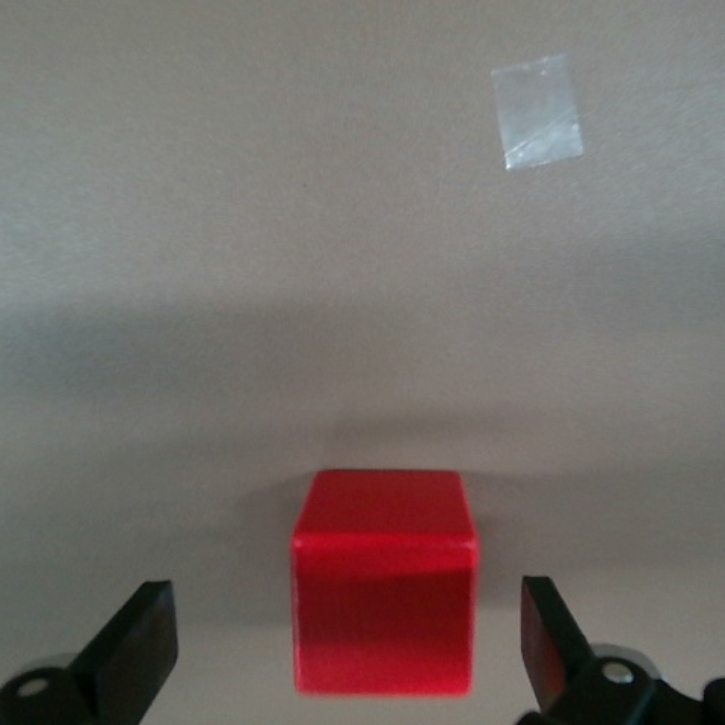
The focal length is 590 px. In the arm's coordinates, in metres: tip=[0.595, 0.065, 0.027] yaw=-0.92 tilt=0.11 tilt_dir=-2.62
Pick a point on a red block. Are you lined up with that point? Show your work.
Red block: at (384, 580)
Going straight down, the gripper lands at: (351, 590)
Gap right in the image: about 0.010 m
Gap up in the image: about 0.008 m
Image right, in the arm's axes = (cos(yaw), sin(yaw)) = (cos(-0.92), sin(-0.92)) = (0.606, -0.796)
Image up, in the arm's axes = (-sin(yaw), cos(yaw)) = (0.796, 0.606)
Move = gap right * image right + gap up * image up = 0.010 * (0.606, -0.796) + 0.008 * (0.796, 0.606) = (0.012, -0.003) m
Goal = tip + move = (0.595, 0.065) + (0.012, -0.003) = (0.607, 0.062) m
Distance to move = sqrt(0.012^2 + (-0.003)^2) = 0.012 m
Lined up (within 0.02 m)? 0.012 < 0.02, so yes
